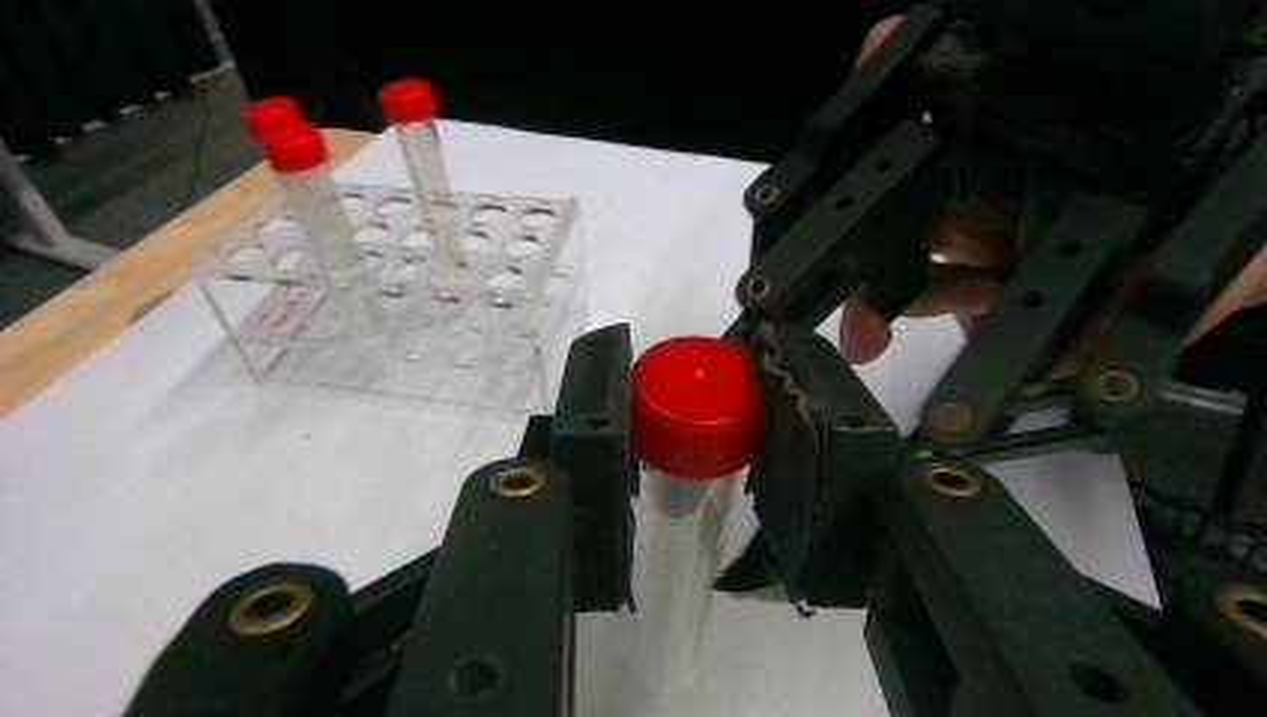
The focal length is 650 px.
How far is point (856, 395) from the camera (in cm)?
8.0
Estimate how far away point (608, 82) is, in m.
1.06
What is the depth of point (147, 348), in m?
0.34
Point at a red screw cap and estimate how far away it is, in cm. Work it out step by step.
Location: (297, 153)
Edge pixels: (270, 156), (321, 139)
Size in pixels = √((321 − 270)² + (156 − 139)²) = 54 px
Actual size ≈ 1.9 cm
Depth = focal length × actual size ÷ size in pixels = 650 × 1.9 ÷ 54 = 22.9 cm
